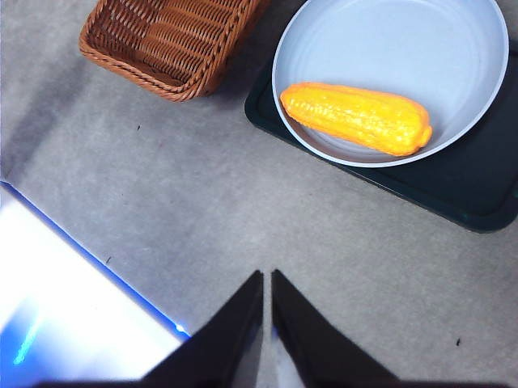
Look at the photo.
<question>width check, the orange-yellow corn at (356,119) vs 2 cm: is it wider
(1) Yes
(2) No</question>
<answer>(1)</answer>
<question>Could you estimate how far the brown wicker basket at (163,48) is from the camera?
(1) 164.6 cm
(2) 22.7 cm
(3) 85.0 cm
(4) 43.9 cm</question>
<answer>(4)</answer>
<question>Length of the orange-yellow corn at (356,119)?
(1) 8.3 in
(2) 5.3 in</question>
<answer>(2)</answer>
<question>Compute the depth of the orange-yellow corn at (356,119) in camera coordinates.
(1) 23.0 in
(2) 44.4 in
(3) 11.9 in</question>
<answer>(3)</answer>
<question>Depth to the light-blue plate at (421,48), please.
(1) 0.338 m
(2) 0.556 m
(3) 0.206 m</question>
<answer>(1)</answer>
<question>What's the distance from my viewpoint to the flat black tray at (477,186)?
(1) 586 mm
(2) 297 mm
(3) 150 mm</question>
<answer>(2)</answer>
